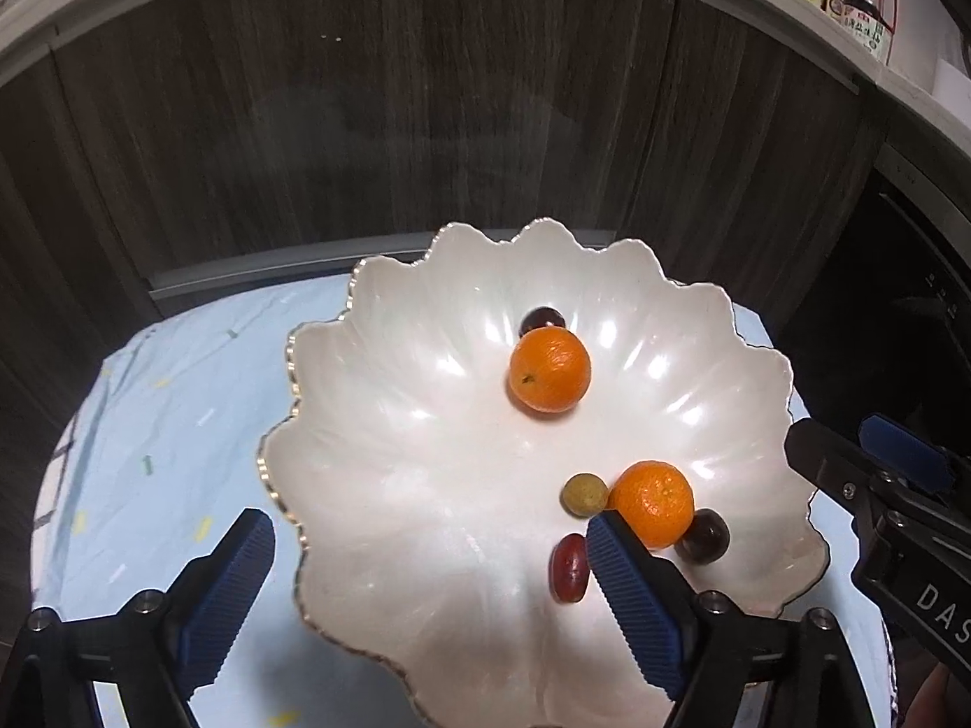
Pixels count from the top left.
**Question:** With y measured upward from the image's bottom edge, is the y of the dark fruit at (705, 541) greater than the y of the mandarin at (549, 365)?
A: yes B: no
**Answer:** B

**Question:** If the screen darkens row by row starting at the bottom, which of the dark fruit at (705, 541) or the mandarin at (549, 365) goes dark first?
A: the mandarin B: the dark fruit
**Answer:** B

**Question:** If the dark fruit at (705, 541) were spun around to face directly toward the mandarin at (549, 365), which side of the picture would it be facing, left or right?
A: left B: right
**Answer:** A

**Question:** If someone at the camera is told to take the leftmost of the two, which do they pick, the mandarin at (549, 365) or the dark fruit at (705, 541)?
A: the mandarin B: the dark fruit
**Answer:** A

